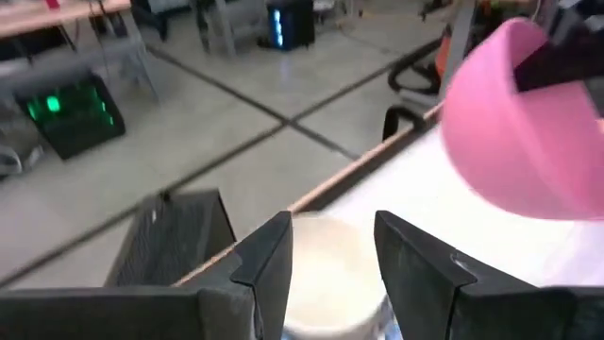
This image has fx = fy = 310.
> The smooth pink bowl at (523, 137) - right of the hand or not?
Yes.
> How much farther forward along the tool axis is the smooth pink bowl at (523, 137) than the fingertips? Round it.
8 centimeters.
